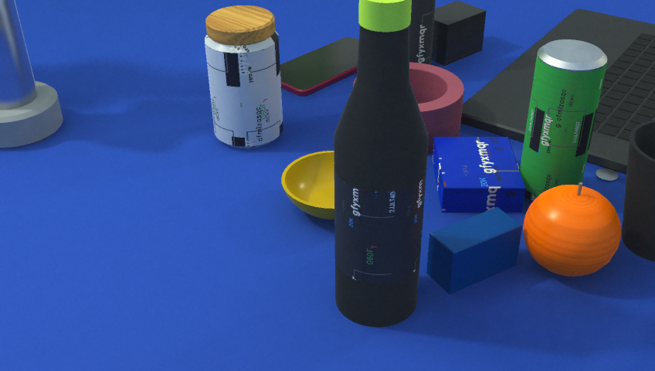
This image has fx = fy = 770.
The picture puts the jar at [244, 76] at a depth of 69.4 cm.
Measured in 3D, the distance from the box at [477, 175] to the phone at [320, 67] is 28.8 cm.
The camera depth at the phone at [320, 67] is 87.4 cm.
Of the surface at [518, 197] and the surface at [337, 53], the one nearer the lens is the surface at [518, 197].
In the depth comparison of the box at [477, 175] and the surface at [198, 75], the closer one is the box at [477, 175].
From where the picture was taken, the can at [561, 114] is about 60.4 cm away.
